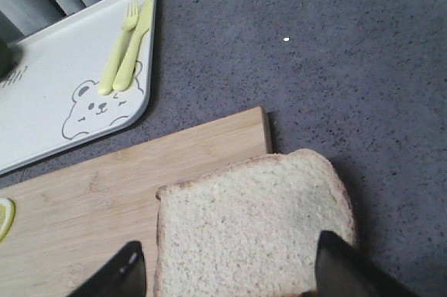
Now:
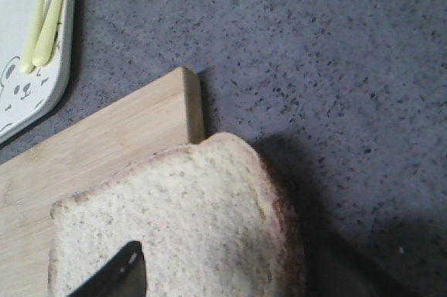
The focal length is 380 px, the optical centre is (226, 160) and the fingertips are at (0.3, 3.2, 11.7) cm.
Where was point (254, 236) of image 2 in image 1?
[329, 212]
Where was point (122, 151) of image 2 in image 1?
[208, 158]
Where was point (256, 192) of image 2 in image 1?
[330, 186]
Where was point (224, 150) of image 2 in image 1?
[305, 159]
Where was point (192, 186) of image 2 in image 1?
[281, 180]
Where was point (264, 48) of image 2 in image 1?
[319, 103]
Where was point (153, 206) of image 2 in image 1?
[250, 191]
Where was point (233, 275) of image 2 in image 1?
[315, 234]
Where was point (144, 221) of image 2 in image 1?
[243, 201]
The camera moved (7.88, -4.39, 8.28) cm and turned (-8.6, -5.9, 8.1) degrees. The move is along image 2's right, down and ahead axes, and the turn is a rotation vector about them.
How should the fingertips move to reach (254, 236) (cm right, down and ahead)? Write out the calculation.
Match in image 1: (329, 212)
Lens distortion: small
Corrected for the turn = (329, 212) rotated by (8.6, 5.9, -8.1) degrees = (374, 137)
Disparity in x = 374 − 254 = 120 px
Pixels from centre = 374 − 226 = 148 px
Depth = (focal length × move right − pixels from centre × move ahead) ÷ disparity = (380 × 7.88 − 148 × 8.28) ÷ 120 = (2994.4 − 1225.44) ÷ 120 = 1768.96 ÷ 120 = 14.7 cm
Right of the camera = (x − centre x) × depth ÷ focal length = (254 − 226) × 14.7 ÷ 380 = 1.1 cm
Down from the camera = (y − centre y) × depth ÷ focal length = (236 − 160) × 14.7 ÷ 380 = 2.9 cm
From the fingertips = (right, down, depth) − fingertips = (1.1, 2.9, 14.7) − (0.3, 3.2, 11.7) = (0.8, -0.3, 3.0) cm
If I closed now, would that point be between the fingertips? no
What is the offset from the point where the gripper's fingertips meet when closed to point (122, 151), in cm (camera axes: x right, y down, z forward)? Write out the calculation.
Match in image 1: (208, 158)
Lens distortion: small
Corrected for the turn = (208, 158) rotated by (8.6, 5.9, -8.1) degrees = (243, 100)
Disparity in x = 243 − 122 = 121 px
Pixels from centre = 243 − 226 = 17 px
Depth = (focal length × move right − pixels from centre × move ahead) ÷ disparity = (380 × 7.88 − 17 × 8.28) ÷ 121 = (2994.4 − 140.76) ÷ 121 = 2853.64 ÷ 121 = 23.6 cm
Right of the camera = (x − centre x) × depth ÷ focal length = (122 − 226) × 23.6 ÷ 380 = -6.5 cm
Down from the camera = (y − centre y) × depth ÷ focal length = (151 − 160) × 23.6 ÷ 380 = -0.6 cm
From the fingertips = (right, down, depth) − fingertips = (-6.5, -0.6, 23.6) − (0.3, 3.2, 11.7) = (-6.8, -3.8, 11.9) cm
If I closed now, would that point be between the fingertips? no
